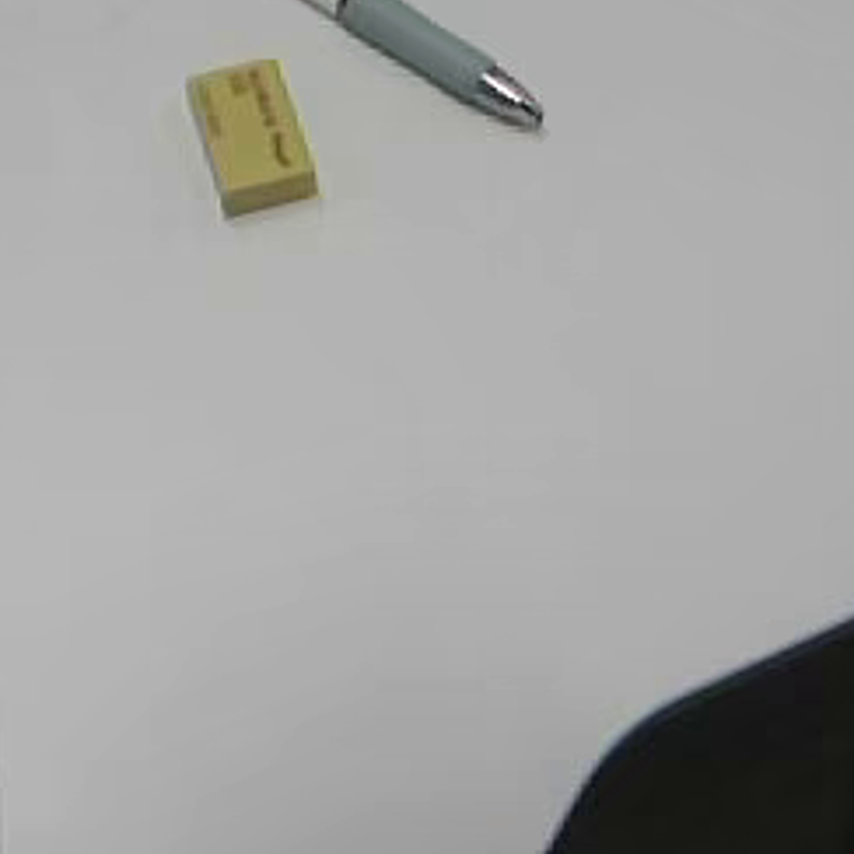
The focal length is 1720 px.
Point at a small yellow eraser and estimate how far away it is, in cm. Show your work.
Pixel: (246, 120)
Endpoints: (232, 69), (273, 206)
Span in the image = √((273 - 232)² + (206 - 69)²) = 143 px
Real span ≈ 3.3 cm
Depth = focal length × real span / span in the image = 1720 × 3.3 / 143 = 39.7 cm
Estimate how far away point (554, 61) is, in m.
0.41
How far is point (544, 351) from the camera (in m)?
0.37
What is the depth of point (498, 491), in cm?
35.5
